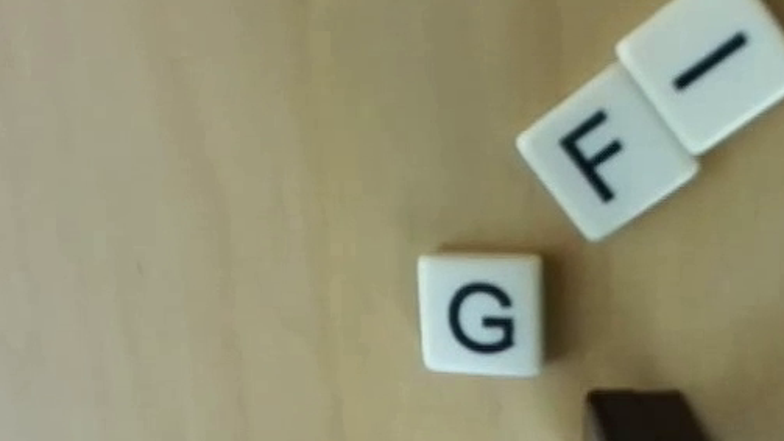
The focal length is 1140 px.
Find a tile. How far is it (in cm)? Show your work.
Position in the image: (711, 55)
Edges: (652, 103), (772, 16)
Size in pixels = sqrt((772 - 652)^2 + (103 - 16)^2) = 148 px
True size: about 1.8 cm
Depth = focal length * true size / size in pixels = 1140 * 1.8 / 148 = 13.9 cm
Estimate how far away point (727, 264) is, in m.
0.163
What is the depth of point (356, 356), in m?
0.185
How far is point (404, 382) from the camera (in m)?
0.184
